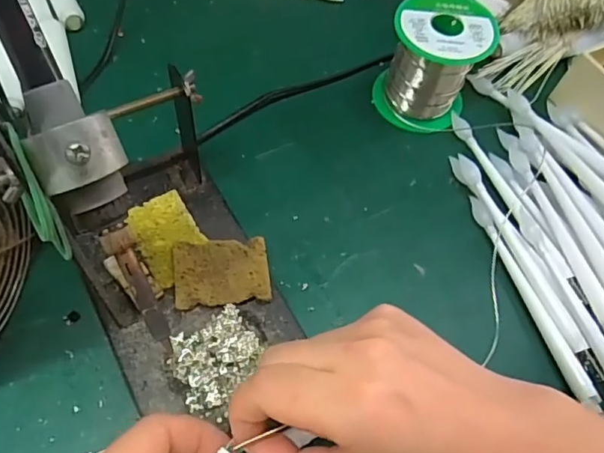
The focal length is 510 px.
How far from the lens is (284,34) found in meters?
0.423

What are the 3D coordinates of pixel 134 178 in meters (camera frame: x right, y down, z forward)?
(-0.111, -0.032, 0.334)

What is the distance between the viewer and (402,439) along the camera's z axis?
0.186m

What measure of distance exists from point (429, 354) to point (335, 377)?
0.043 metres

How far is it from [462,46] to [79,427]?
32.5 centimetres

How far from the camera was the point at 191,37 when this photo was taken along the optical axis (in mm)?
414

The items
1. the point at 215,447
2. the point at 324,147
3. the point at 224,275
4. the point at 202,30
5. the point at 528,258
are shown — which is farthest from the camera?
the point at 202,30

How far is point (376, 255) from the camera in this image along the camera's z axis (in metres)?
0.340

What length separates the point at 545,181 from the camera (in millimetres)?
364

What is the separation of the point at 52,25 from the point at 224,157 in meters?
0.182

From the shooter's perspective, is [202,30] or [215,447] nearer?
[215,447]

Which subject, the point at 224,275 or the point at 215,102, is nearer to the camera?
the point at 224,275

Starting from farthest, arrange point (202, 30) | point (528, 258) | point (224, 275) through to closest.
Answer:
point (202, 30) → point (528, 258) → point (224, 275)

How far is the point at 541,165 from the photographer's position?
1.214 feet

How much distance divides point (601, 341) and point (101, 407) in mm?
288

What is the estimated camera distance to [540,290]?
1.076 ft

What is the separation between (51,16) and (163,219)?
0.704 feet

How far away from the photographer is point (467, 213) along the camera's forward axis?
0.358m

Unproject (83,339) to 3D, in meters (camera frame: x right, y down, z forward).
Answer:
(-0.128, 0.066, 0.291)

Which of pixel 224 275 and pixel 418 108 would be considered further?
pixel 418 108

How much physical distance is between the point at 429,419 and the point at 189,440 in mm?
99

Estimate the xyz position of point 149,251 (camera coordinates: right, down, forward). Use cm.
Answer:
(-9.3, 1.5, 30.5)

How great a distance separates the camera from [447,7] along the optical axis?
1.164ft
